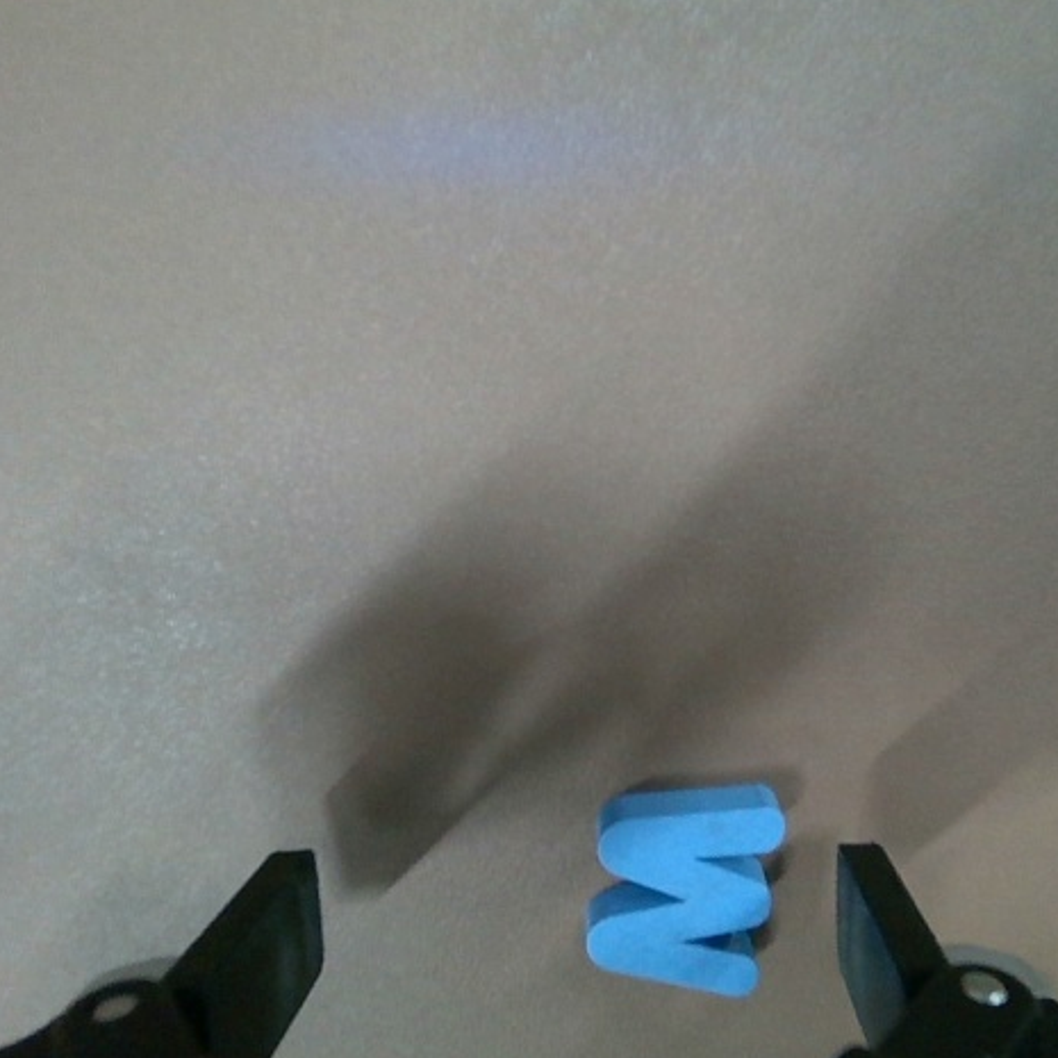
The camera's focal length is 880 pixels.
> What width must the gripper clear to close on the blue foam letter in m? Just the number.
0.03
> Where along the depth axis is the blue foam letter, counting from the camera in m? Just the number.
0.15
